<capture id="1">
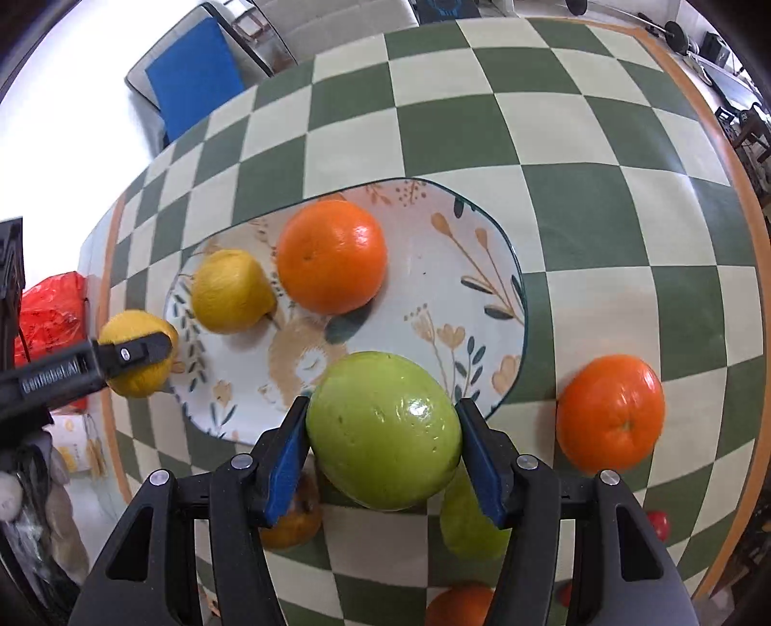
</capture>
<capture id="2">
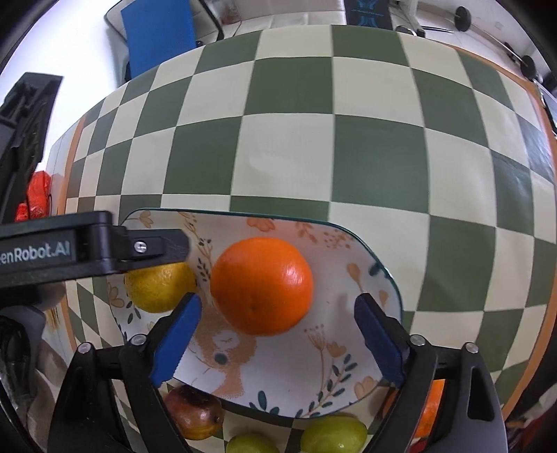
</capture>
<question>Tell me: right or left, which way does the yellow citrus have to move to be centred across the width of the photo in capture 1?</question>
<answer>Right</answer>
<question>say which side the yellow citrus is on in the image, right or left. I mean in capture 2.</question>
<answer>Left</answer>
